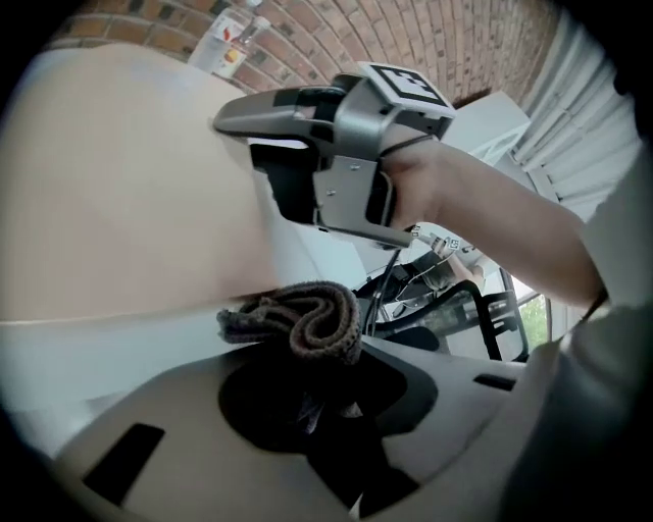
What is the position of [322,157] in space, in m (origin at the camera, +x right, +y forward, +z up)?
(-0.002, 0.121, 0.091)

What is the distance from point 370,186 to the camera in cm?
10.2

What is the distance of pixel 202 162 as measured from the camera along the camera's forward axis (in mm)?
96

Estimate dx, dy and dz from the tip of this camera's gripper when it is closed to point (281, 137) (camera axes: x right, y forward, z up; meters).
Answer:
(-0.047, 0.002, 0.163)

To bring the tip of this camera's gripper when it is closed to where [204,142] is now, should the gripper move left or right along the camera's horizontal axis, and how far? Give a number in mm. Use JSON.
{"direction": "left", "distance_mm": 117}

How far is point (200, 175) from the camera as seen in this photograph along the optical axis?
9.4 cm

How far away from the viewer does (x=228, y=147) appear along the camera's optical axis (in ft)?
0.365

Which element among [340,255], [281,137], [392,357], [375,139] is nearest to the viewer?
[392,357]

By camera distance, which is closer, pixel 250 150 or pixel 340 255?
pixel 250 150

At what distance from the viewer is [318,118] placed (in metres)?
0.099

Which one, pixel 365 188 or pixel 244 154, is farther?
pixel 244 154

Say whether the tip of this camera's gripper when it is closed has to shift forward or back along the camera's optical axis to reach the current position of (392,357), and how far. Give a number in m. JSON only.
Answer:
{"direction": "back", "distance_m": 0.057}

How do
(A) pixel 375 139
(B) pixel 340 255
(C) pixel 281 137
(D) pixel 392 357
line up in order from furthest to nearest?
(B) pixel 340 255, (C) pixel 281 137, (A) pixel 375 139, (D) pixel 392 357

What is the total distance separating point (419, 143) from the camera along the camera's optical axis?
0.313 feet

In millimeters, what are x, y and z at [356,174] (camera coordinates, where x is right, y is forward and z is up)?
(23, 102, 63)

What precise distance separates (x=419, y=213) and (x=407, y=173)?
3.3cm

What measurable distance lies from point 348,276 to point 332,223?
0.212 meters

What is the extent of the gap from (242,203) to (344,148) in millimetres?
91

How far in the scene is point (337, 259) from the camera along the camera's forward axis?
0.296 metres

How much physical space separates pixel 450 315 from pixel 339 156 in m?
2.603

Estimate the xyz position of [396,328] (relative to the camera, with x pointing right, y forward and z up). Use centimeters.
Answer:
(29.9, 58.2, -28.4)

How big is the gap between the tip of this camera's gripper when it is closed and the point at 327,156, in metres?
0.145

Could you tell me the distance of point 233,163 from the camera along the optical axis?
0.114 meters

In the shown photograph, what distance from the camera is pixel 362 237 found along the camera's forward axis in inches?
4.15

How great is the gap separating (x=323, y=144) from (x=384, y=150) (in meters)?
0.050

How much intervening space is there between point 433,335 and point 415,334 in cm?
7.2

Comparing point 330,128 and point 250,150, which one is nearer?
point 330,128
